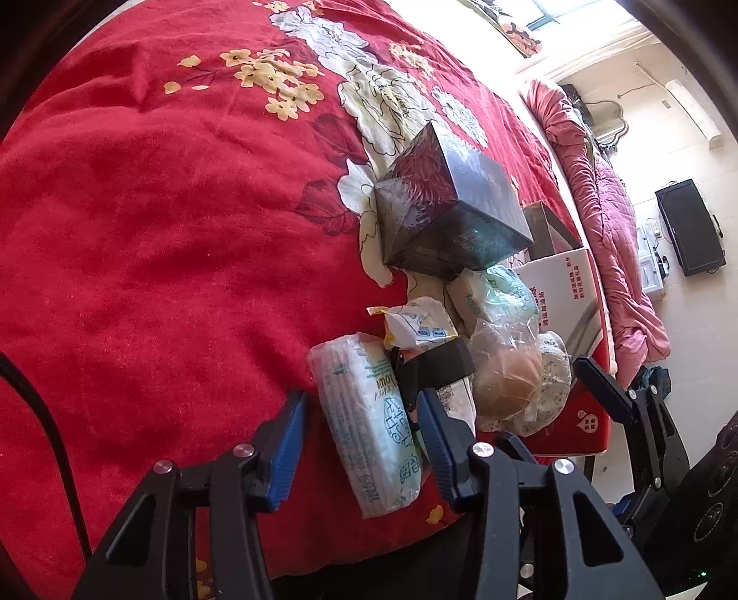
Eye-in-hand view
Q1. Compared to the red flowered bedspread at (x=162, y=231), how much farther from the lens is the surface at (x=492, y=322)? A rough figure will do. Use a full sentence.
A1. The surface at (x=492, y=322) sits deeper in the scene than the red flowered bedspread at (x=162, y=231), by 0.07 meters.

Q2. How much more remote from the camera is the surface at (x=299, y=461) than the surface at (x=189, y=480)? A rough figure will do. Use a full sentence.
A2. The range offset of the surface at (x=299, y=461) beyond the surface at (x=189, y=480) is 0.05 meters.

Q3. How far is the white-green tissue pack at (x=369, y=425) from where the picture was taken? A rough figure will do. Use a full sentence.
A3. Relative to the camera, the white-green tissue pack at (x=369, y=425) sits at a depth of 0.10 meters.

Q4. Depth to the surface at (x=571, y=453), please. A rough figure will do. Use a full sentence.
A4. The range from the camera to the surface at (x=571, y=453) is 0.17 meters.

